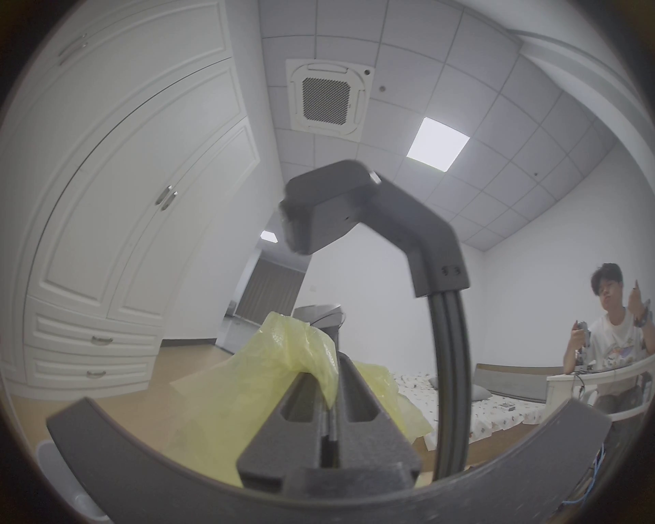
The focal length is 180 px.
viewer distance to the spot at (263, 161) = 210.4 cm
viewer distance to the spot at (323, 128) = 184.3 cm
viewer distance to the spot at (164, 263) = 70.1 cm
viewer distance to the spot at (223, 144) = 81.8 cm
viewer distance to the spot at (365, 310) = 240.1 cm
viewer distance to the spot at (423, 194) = 230.0 cm
